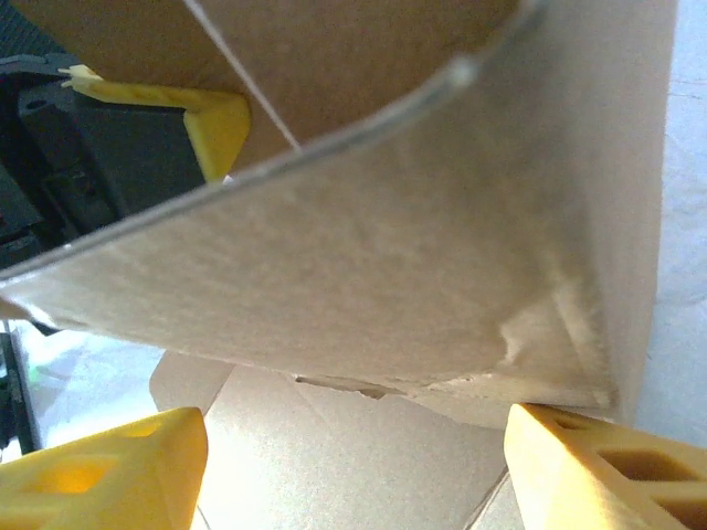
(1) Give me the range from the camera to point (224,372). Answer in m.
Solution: 0.254m
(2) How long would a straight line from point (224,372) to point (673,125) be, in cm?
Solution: 24.5cm
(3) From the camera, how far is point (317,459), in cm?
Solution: 19.9cm
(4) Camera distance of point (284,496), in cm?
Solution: 20.2cm
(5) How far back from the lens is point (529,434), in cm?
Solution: 8.2cm
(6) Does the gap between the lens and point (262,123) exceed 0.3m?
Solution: no
